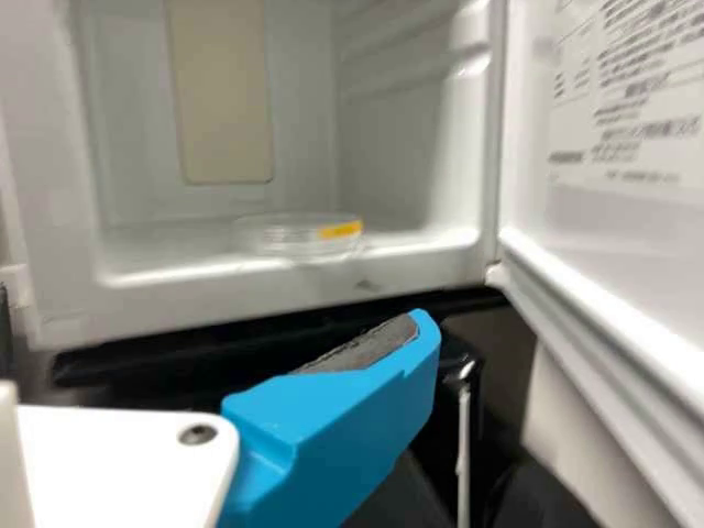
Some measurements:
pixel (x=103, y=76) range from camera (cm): 51.1
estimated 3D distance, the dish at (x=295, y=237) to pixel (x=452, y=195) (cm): 14.4
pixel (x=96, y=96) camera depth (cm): 51.1
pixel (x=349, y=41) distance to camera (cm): 53.9
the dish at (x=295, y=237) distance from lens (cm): 32.2
